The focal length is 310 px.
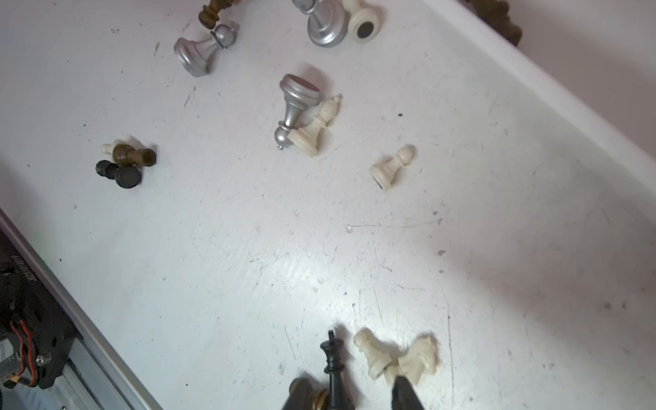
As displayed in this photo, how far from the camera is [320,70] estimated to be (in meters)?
0.203

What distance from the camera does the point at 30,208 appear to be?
358 mm

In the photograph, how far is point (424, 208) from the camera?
17.0 centimetres

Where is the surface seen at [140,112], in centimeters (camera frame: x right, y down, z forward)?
(-15.8, -7.2, 28.1)

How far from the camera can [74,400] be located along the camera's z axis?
30.5cm

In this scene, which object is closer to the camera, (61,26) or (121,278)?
(121,278)

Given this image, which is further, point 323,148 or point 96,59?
point 96,59

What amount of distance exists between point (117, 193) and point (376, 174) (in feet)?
0.801

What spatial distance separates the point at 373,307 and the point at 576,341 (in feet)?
0.334

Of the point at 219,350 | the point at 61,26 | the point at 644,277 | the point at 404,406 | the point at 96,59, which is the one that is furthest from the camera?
the point at 61,26

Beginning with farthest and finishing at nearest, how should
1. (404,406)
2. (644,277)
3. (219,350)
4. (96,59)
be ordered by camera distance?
(96,59)
(219,350)
(644,277)
(404,406)

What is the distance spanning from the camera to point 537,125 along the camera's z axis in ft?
0.480

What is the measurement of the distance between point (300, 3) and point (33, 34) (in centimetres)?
34.0

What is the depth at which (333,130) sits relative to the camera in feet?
0.649

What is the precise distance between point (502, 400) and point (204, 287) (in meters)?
0.208

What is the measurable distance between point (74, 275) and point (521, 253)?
38.2 cm

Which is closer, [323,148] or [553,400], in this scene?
[553,400]

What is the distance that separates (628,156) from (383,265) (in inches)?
4.76

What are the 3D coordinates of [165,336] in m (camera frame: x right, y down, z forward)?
(-0.130, 0.100, 0.260)

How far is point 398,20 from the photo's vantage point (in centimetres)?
18.1

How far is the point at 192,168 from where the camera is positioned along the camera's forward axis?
252 millimetres

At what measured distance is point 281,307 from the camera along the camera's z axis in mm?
212

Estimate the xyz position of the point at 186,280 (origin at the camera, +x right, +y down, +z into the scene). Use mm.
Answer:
(-110, 55, 252)
